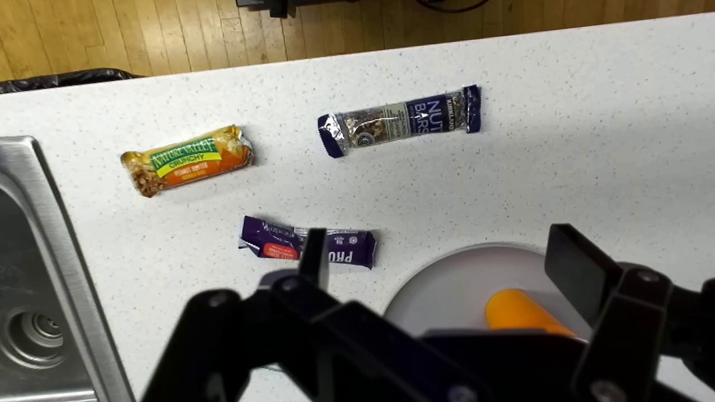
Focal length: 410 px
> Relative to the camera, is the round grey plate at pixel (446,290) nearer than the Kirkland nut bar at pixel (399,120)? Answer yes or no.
No
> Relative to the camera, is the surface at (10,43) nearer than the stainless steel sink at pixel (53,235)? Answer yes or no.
No
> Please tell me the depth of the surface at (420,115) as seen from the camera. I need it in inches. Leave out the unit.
15.7
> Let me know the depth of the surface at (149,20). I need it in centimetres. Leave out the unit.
119.3
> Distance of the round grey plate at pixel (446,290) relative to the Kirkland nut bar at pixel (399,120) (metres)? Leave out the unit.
0.211
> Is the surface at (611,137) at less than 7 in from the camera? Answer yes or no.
No
